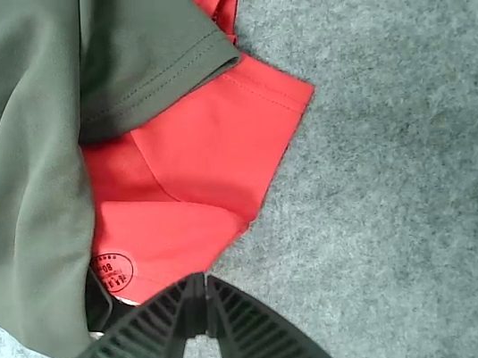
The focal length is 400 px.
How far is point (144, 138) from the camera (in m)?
0.227
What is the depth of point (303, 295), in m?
0.252
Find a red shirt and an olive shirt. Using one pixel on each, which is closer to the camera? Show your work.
Red shirt: pixel (205, 170), depth ≈ 23.8 cm
Olive shirt: pixel (26, 134), depth ≈ 20.1 cm
Depths: 20.1 < 23.8
Closer to the camera: olive shirt
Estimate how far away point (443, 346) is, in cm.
24.2
